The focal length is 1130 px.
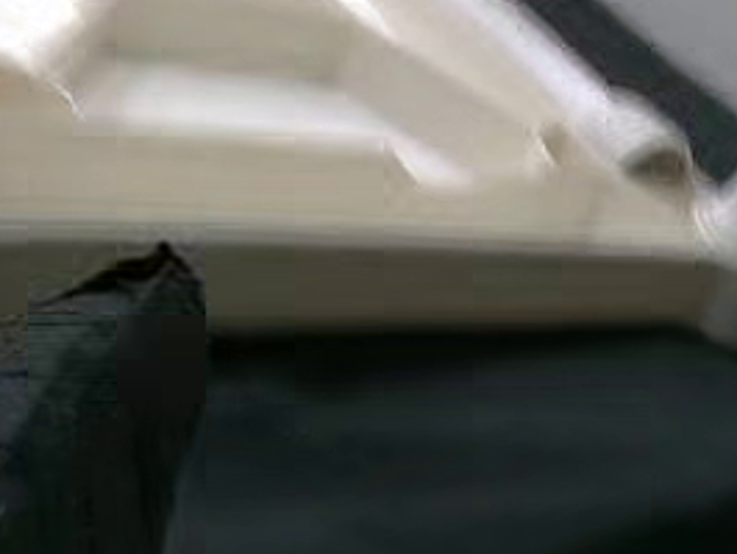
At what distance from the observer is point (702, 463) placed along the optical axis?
0.325m

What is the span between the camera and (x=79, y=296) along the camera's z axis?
0.094m

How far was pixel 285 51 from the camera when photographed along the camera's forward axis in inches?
17.01

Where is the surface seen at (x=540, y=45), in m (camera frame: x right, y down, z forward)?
(0.075, -0.099, 0.471)

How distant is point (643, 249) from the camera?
1.196ft

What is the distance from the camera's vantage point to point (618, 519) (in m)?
0.291

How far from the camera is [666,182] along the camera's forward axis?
0.416 meters

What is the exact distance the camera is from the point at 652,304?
0.380 meters

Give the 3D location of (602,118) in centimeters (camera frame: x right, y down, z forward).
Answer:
(9.2, -6.1, 42.7)

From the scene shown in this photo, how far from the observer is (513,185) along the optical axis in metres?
0.365

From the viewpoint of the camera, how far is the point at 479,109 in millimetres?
421

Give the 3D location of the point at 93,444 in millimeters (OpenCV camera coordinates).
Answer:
(-18, 11, 80)
